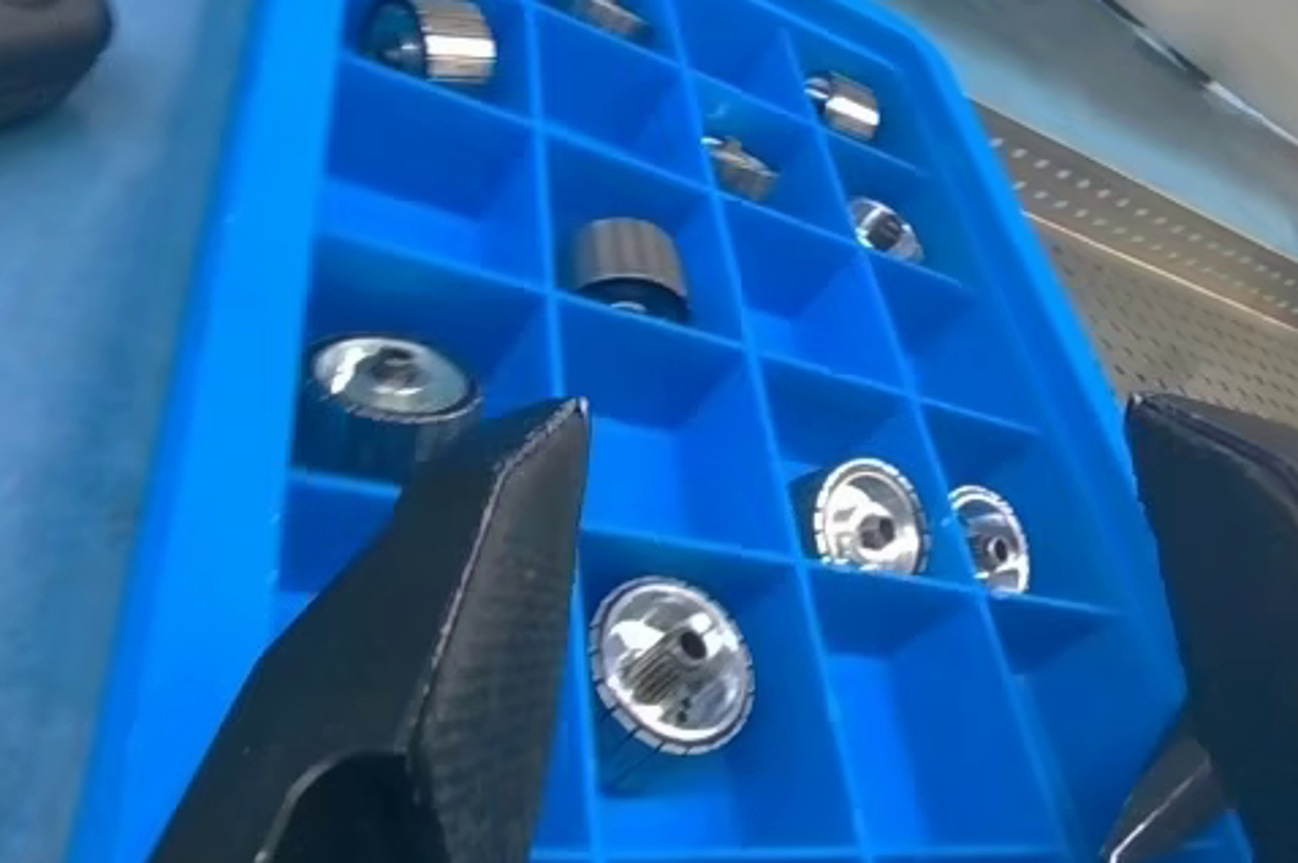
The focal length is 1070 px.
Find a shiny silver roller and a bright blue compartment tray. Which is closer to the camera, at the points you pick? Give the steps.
Shiny silver roller: at (430, 33), depth: about 25.6 cm
Bright blue compartment tray: at (919, 791), depth: about 22.6 cm
Depths: 22.6 < 25.6
Closer to the camera: bright blue compartment tray
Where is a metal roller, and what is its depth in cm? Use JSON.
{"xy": [859, 508], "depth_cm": 24.4}
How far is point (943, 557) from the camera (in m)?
0.245
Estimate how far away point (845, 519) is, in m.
0.241
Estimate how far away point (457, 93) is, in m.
0.244
